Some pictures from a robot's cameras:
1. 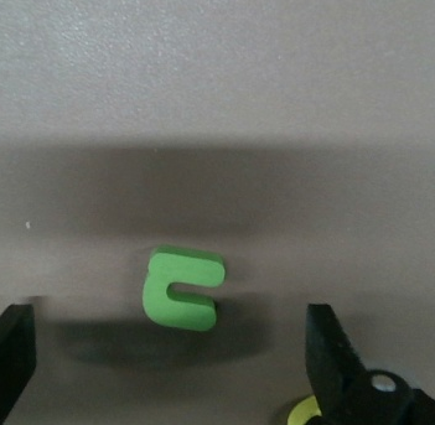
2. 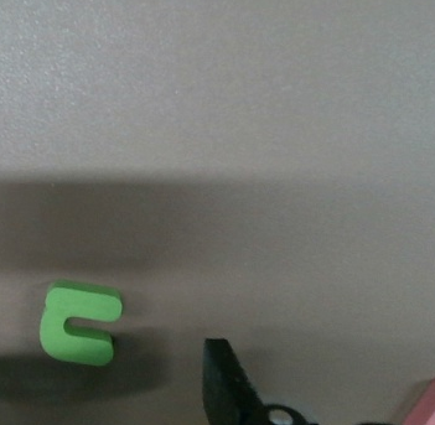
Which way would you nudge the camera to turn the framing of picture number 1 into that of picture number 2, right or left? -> right
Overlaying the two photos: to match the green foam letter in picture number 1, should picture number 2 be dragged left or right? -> right
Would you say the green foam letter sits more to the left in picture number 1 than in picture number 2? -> no
